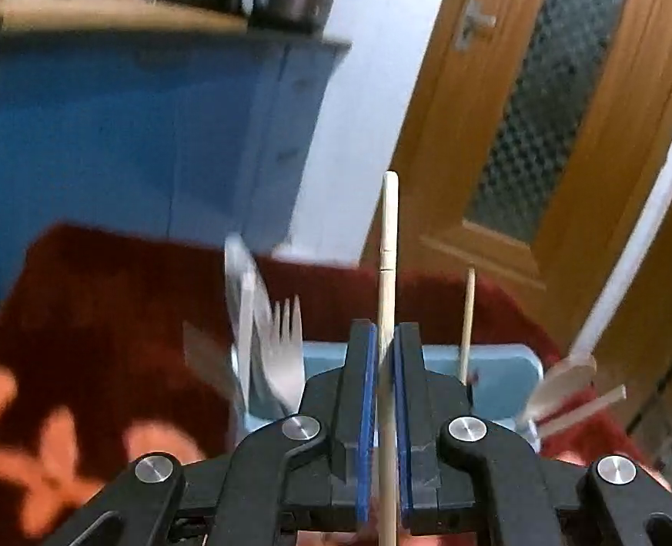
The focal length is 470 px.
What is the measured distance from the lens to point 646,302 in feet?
3.845

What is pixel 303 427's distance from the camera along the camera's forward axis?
0.272 feet

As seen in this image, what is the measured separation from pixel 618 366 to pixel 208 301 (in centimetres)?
125.3

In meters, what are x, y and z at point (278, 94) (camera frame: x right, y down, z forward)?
(-0.165, -0.480, 1.226)

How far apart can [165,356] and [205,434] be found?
8.0 centimetres

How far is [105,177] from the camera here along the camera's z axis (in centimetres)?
75.3

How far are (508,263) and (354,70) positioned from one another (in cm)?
85.3

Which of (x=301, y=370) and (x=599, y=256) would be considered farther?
(x=599, y=256)

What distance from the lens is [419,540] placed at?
0.907 ft

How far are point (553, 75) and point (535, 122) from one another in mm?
163

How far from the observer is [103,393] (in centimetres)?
31.1

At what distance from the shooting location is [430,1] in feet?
4.304

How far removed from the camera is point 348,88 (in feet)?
4.996

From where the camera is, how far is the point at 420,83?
4.690 ft

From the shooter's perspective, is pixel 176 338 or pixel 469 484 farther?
pixel 176 338

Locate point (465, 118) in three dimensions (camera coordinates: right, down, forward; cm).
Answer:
(41.3, -49.2, 143.3)

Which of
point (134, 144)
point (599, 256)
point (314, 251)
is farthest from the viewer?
point (314, 251)

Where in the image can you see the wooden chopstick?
(389, 299)
